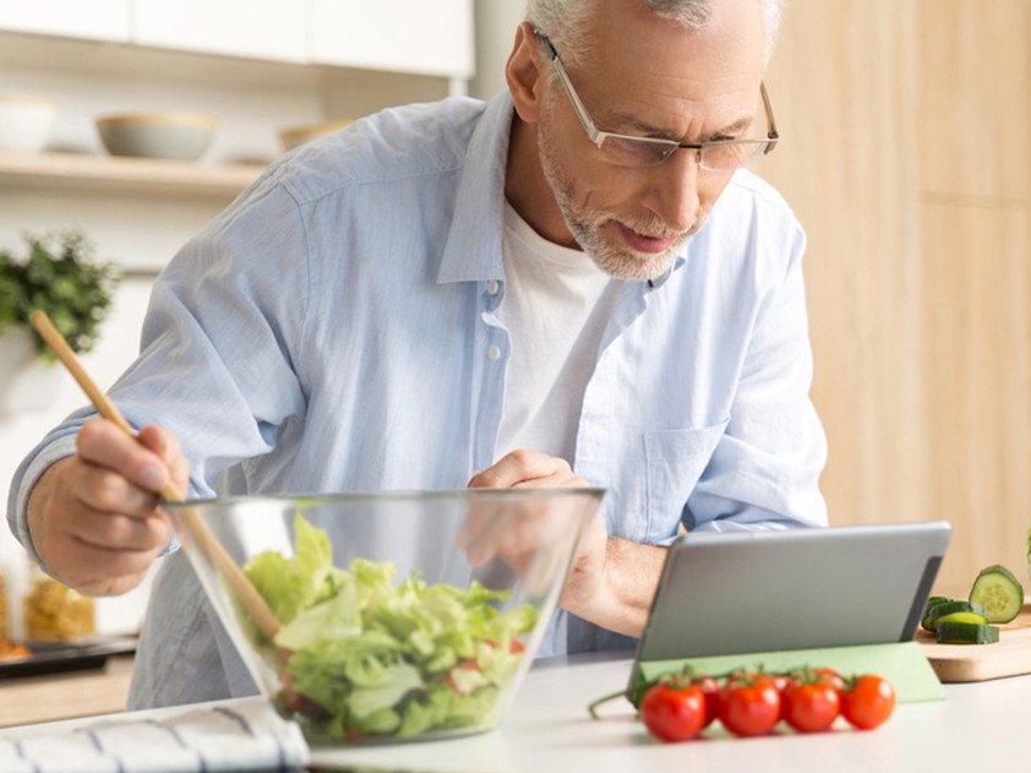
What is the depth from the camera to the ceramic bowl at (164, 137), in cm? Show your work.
Edges: (95, 128), (215, 137)
True span across the view: about 20.2 cm
Apparent span = sqrt((215 - 95)^2 + (137 - 128)^2) = 120 px
Focal length: about 1790 px
Depth = focal length * true span / apparent span = 1790 * 20.2 / 120 = 301.3 cm
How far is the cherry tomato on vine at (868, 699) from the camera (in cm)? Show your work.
Edges: (868, 674), (868, 731)
True span across the view: about 3.8 cm
Apparent span = 731 - 674 = 57 px
Depth = focal length * true span / apparent span = 1790 * 3.8 / 57 = 119.3 cm
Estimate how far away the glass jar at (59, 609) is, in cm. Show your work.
Edges: (33, 564), (33, 642)
True span across the view: about 13.2 cm
Apparent span = 642 - 564 = 78 px
Depth = focal length * true span / apparent span = 1790 * 13.2 / 78 = 302.9 cm
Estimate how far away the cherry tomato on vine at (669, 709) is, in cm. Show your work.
Edges: (639, 712), (708, 712)
True span across the view: about 4.5 cm
Apparent span = 708 - 639 = 69 px
Depth = focal length * true span / apparent span = 1790 * 4.5 / 69 = 116.7 cm
